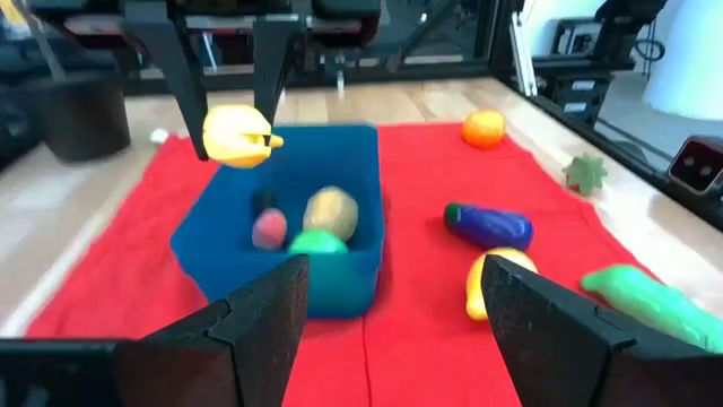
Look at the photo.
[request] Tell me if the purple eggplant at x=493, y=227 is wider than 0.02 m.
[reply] Yes
